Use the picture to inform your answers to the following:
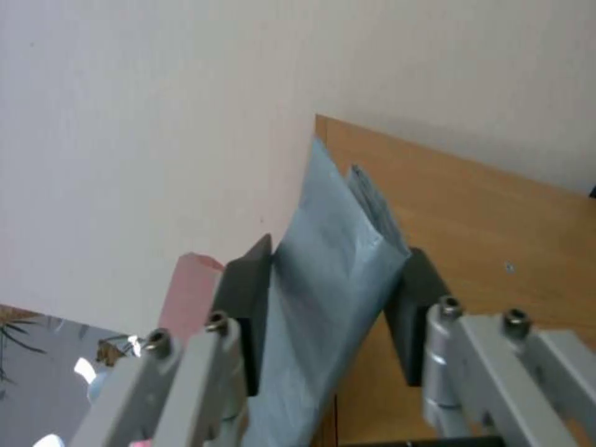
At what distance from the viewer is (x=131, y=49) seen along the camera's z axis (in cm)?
39.7

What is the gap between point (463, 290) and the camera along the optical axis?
0.213 meters

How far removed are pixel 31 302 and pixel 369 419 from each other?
722 millimetres

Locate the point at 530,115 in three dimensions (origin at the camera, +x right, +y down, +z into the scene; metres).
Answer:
(0.330, -0.117, 0.423)

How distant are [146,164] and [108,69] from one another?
4.24 inches

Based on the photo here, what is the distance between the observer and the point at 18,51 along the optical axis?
0.401 m

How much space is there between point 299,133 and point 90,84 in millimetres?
295

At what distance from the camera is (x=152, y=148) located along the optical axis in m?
0.454

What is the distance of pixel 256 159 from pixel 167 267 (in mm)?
237

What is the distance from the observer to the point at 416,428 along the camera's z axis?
0.462 feet

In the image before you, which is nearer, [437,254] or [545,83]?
[437,254]

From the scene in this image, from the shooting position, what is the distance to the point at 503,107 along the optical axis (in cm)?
41.8

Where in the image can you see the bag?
[329,274]

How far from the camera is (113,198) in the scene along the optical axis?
49.1cm

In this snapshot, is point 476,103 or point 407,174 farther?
point 476,103

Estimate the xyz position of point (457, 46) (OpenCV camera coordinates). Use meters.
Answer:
(0.207, -0.174, 0.388)

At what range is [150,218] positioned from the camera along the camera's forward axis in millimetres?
506

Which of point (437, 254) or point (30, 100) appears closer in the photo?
point (437, 254)
